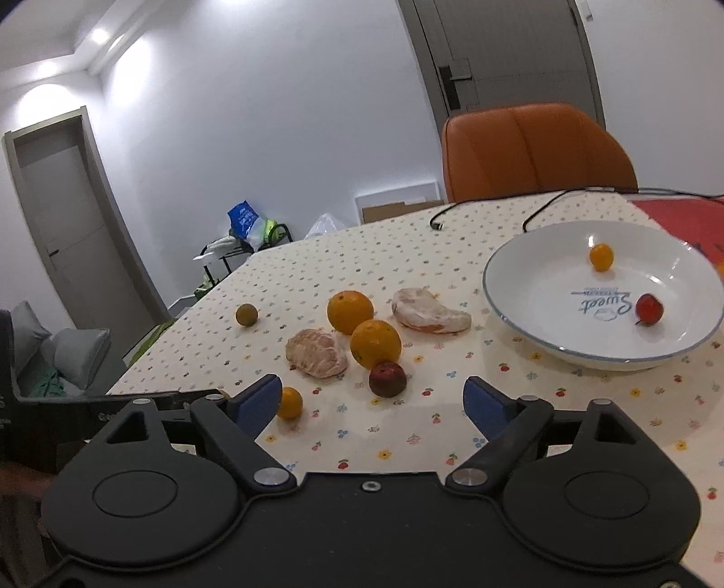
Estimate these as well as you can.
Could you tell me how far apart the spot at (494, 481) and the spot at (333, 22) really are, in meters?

1.919 m

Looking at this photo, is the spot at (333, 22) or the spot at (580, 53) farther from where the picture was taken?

the spot at (333, 22)

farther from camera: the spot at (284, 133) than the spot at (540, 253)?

yes

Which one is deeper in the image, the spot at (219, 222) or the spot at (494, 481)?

the spot at (219, 222)

